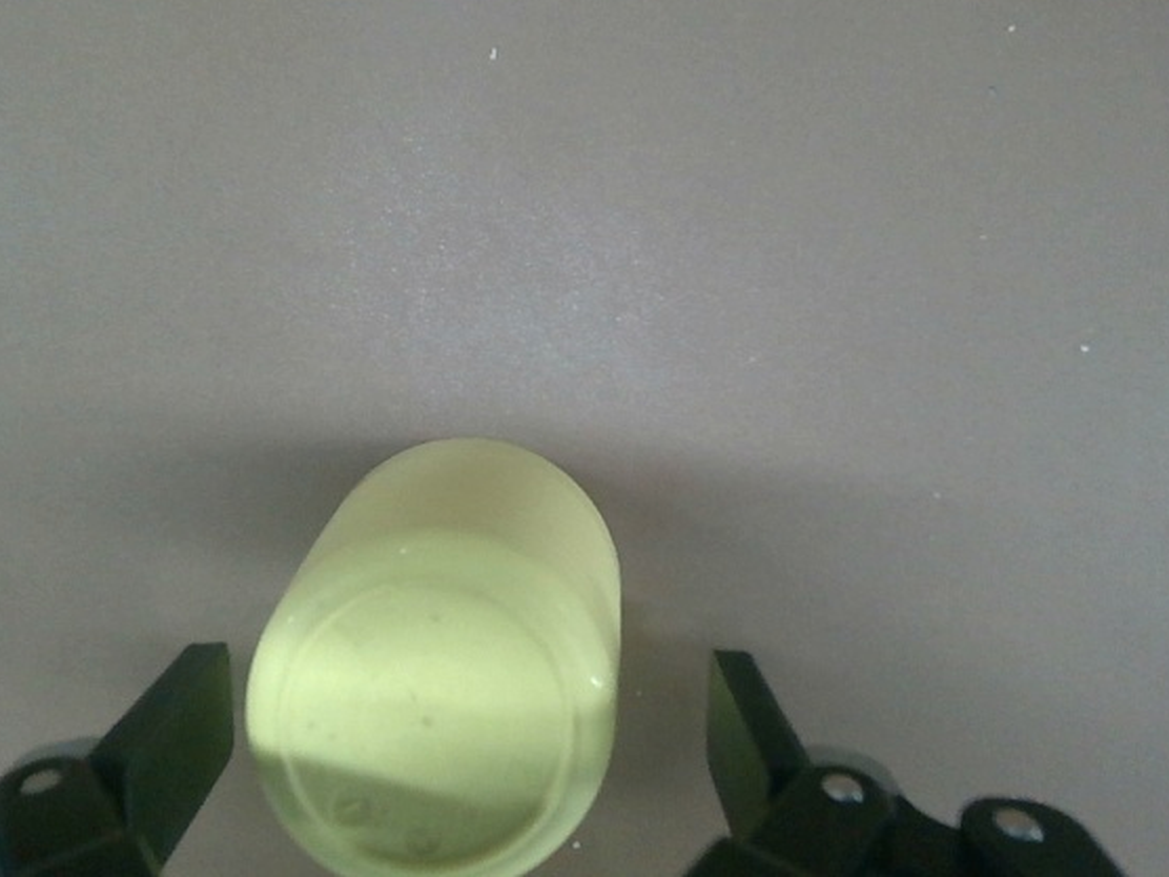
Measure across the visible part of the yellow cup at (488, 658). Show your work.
Real size ~ 5.4 cm
Edges: (255, 658), (617, 658)
Apparent size = 617 - 255 = 362 px
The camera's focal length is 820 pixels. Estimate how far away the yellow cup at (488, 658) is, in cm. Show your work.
Distance from the camera = focal length * real size / apparent size = 820 * 5.4 / 362 = 12.2 cm
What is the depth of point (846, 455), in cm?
20.1
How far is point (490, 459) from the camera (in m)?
0.177
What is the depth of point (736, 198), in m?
0.203
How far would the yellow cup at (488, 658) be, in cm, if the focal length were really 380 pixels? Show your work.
Distance from the camera = focal length * real size / apparent size = 380 * 5.4 / 362 = 5.7 cm
